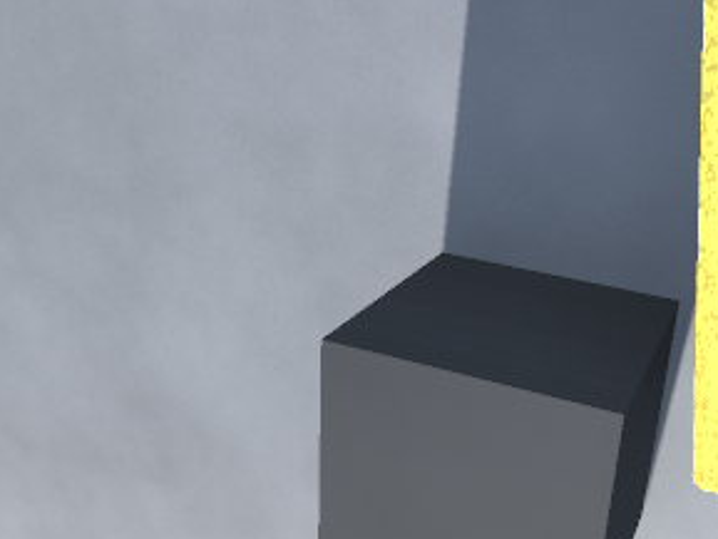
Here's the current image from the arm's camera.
[request] At what distance from the camera does the surface at [555, 93] appear?
[reply] Approx. 18.1 centimetres
[request] At what distance from the camera does the block @ [490, 443] appear?
[reply] Approx. 15.0 centimetres
[request] At what distance from the camera does the surface at [426, 68] appear?
[reply] Approx. 19.4 centimetres
[request] At what distance from the camera does the surface at [411, 450] appear?
[reply] Approx. 15.8 centimetres
[request] At what distance from the camera does the surface at [346, 517] appear?
[reply] Approx. 17.0 centimetres
[request] At what distance from the camera does the surface at [495, 319] appear?
[reply] Approx. 17.0 centimetres
